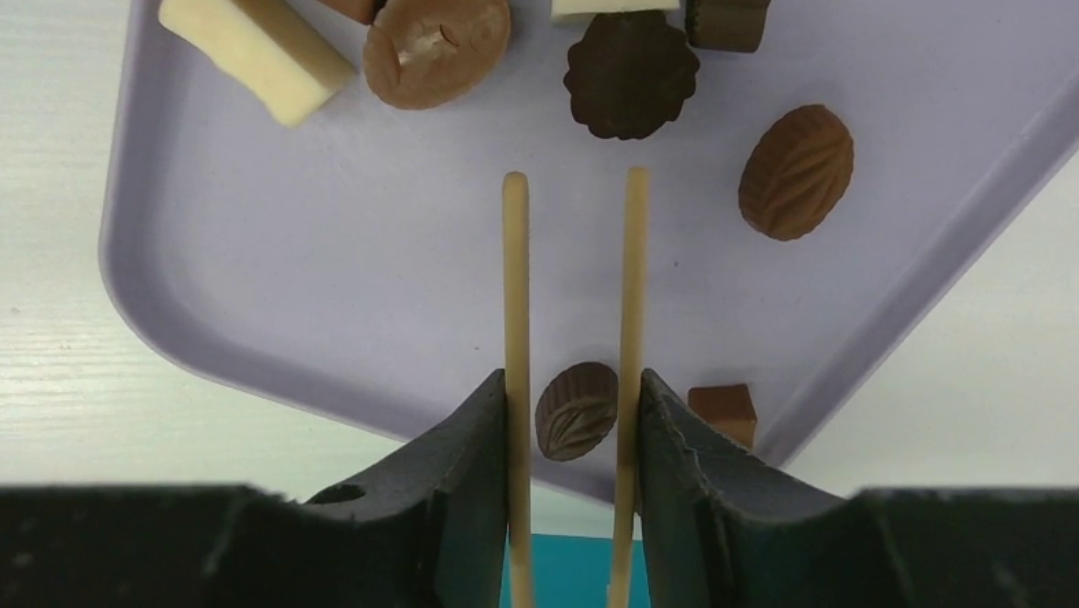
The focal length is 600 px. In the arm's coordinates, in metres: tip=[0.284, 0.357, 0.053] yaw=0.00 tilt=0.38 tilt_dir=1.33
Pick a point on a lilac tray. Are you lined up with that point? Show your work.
Lilac tray: at (301, 242)
Spot straight below the gripper: (562, 302)
Error right in the picture ≈ -0.075 m
Error up in the picture ≈ 0.022 m
Picture right, in the arm's axes = (cos(yaw), sin(yaw)) = (cos(0.00), sin(0.00)) = (1.000, 0.000)
Picture up, in the arm's axes = (-sin(yaw), cos(yaw)) = (0.000, 1.000)
Move = error right * picture right + error up * picture up = -0.075 * (1.000, 0.000) + 0.022 * (0.000, 1.000) = (-0.075, 0.022) m
Target = tip + move = (0.284, 0.357) + (-0.075, 0.022) = (0.209, 0.379) m
Distance to move = sqrt((-0.075)^2 + 0.022^2) = 0.078 m
Lined up (within 0.02 m)? 0.078 >= 0.02, so no
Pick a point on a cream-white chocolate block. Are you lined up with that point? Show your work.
Cream-white chocolate block: at (232, 15)
Spot straight below the gripper: (562, 302)
Error right in the picture ≈ -0.069 m
Error up in the picture ≈ 0.081 m
Picture right, in the arm's axes = (cos(yaw), sin(yaw)) = (cos(0.00), sin(0.00)) = (1.000, 0.000)
Picture up, in the arm's axes = (-sin(yaw), cos(yaw)) = (0.000, 1.000)
Move = error right * picture right + error up * picture up = -0.069 * (1.000, 0.000) + 0.081 * (0.000, 1.000) = (-0.069, 0.081) m
Target = tip + move = (0.284, 0.357) + (-0.069, 0.081) = (0.215, 0.438) m
Distance to move = sqrt((-0.069)^2 + 0.081^2) = 0.106 m
Lined up (within 0.02 m)? 0.106 >= 0.02, so no
